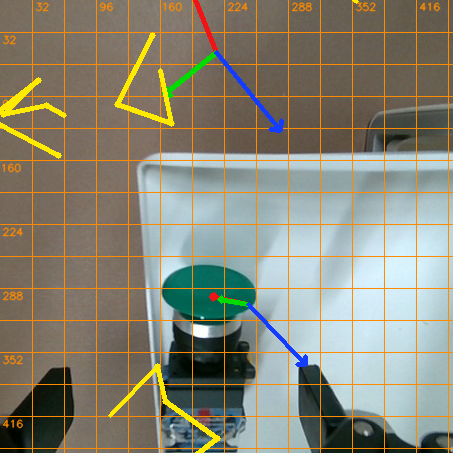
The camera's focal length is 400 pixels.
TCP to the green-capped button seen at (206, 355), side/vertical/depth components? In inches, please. Right 0.3 inches, up 0.4 inches and back 0.3 inches
